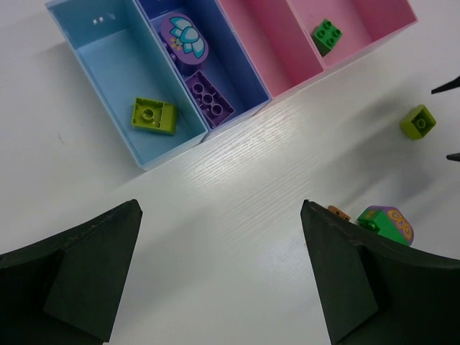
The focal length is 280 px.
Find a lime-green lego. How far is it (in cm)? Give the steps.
Pixel: (419, 121)
Endpoints: (408, 113), (428, 132)
Size in pixels = sqrt((428 - 408)**2 + (132 - 113)**2) = 28 px
Physical size ~ 3.8 cm
Distance = focal length * physical size / size in pixels = 280 * 3.8 / 28 = 38.0 cm
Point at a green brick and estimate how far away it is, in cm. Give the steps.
Pixel: (152, 115)
Endpoints: (133, 112), (176, 119)
Size in pixels = sqrt((176 - 133)**2 + (119 - 112)**2) = 44 px
Physical size ~ 4.8 cm
Distance = focal length * physical size / size in pixels = 280 * 4.8 / 44 = 30.5 cm
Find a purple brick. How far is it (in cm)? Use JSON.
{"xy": [216, 109], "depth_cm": 33.5}
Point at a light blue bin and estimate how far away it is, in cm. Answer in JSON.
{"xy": [126, 66], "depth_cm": 32.7}
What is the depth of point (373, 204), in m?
0.393
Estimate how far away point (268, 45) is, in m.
0.369
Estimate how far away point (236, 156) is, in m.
0.353
